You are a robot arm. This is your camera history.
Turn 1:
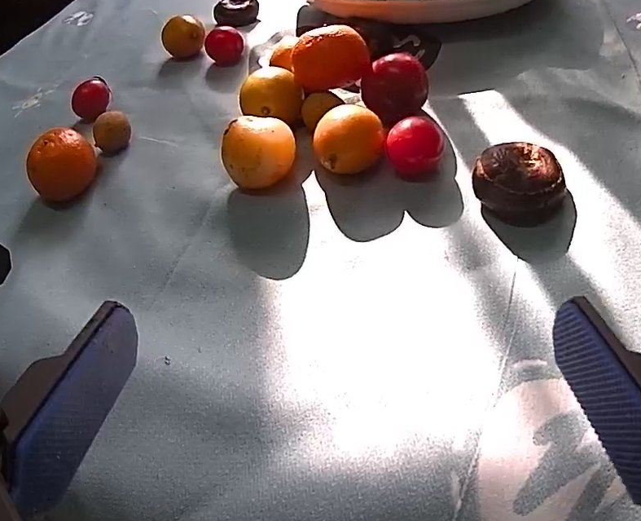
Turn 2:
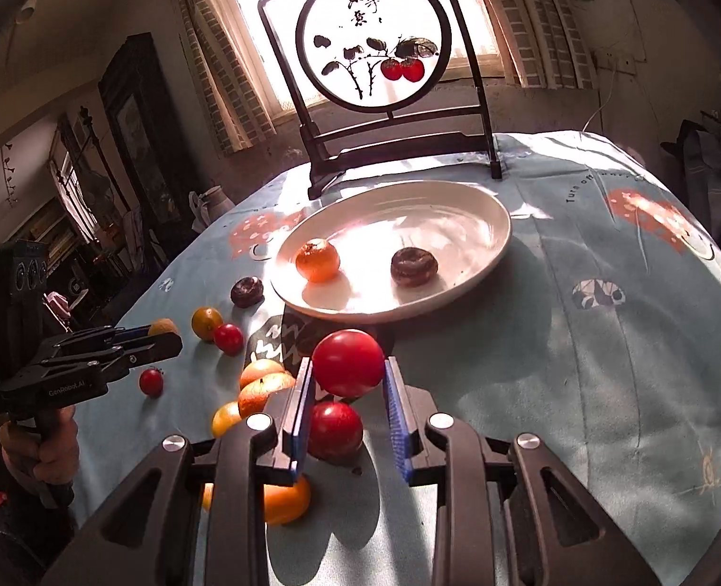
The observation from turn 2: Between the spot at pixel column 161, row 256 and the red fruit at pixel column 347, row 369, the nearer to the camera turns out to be the red fruit at pixel column 347, row 369.
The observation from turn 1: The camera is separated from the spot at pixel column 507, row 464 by 14 centimeters.
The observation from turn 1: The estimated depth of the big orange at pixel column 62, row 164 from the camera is 26 centimeters.
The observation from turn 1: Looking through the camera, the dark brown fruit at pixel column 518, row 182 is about 20 centimeters away.
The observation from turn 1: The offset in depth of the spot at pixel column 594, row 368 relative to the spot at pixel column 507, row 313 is -8 centimeters.
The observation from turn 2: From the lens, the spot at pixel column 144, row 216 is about 158 centimeters away.
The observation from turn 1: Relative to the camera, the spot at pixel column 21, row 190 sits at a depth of 30 centimeters.
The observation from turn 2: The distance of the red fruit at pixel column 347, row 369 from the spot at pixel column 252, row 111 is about 133 centimeters.
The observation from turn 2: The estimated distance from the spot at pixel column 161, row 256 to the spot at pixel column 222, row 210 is 114 centimeters.
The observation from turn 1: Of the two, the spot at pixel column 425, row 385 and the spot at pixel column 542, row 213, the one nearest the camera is the spot at pixel column 425, row 385.
